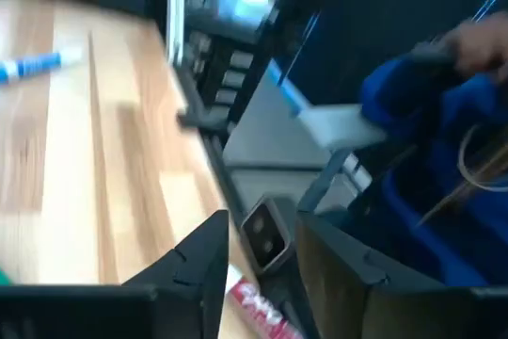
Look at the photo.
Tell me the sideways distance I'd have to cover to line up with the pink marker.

right 0.9 cm

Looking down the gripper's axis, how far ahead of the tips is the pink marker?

6.0 cm

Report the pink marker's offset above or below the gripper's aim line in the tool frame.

down 10.3 cm

